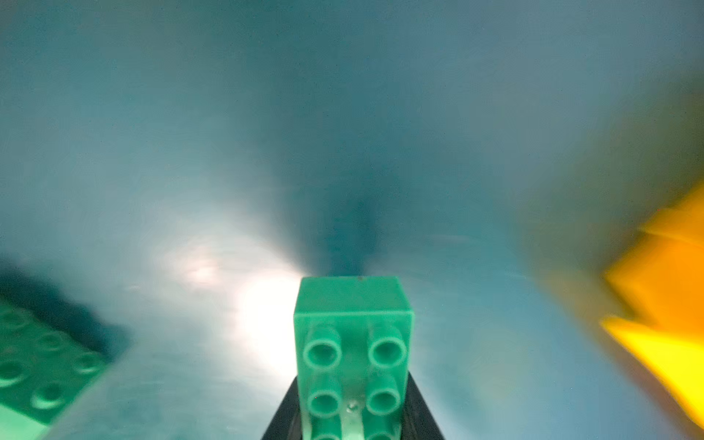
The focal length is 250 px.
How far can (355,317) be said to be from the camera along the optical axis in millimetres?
68

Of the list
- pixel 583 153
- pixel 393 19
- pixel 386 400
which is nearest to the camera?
pixel 386 400

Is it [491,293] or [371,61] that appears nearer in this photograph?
[371,61]

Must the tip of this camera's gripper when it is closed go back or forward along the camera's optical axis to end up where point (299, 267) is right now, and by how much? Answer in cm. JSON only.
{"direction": "forward", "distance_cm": 2.8}

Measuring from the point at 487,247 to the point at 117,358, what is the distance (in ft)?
0.654

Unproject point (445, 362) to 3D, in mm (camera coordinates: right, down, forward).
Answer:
(59, 73, 149)

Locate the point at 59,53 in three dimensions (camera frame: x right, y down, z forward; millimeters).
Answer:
(-103, -60, 88)

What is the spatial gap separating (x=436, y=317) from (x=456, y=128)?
3.65 inches

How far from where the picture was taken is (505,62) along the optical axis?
0.103 m

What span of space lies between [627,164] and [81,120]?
0.796ft

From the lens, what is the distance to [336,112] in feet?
0.337

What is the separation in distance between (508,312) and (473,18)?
13.8 centimetres

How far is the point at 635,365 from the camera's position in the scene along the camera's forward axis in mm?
167

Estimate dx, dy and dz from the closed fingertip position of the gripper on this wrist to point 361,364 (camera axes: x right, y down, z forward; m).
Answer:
(0.005, -0.015, -0.023)

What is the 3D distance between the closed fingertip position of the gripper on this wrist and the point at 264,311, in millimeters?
55

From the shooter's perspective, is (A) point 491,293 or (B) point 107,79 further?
(A) point 491,293

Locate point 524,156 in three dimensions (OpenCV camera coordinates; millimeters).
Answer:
(83, -34, 116)

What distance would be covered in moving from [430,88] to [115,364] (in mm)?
198

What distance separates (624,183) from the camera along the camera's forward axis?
0.125m

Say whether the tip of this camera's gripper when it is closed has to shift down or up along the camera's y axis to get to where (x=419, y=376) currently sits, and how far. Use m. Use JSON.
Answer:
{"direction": "down", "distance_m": 0.031}

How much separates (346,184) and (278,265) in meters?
0.049

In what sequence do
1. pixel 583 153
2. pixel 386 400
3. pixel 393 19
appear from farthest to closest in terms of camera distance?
pixel 583 153 > pixel 393 19 > pixel 386 400

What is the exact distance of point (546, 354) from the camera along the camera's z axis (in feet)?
0.512

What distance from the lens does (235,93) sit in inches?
3.82

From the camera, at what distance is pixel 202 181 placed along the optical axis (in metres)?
0.105

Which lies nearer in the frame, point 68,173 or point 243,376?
point 68,173

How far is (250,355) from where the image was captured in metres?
0.134
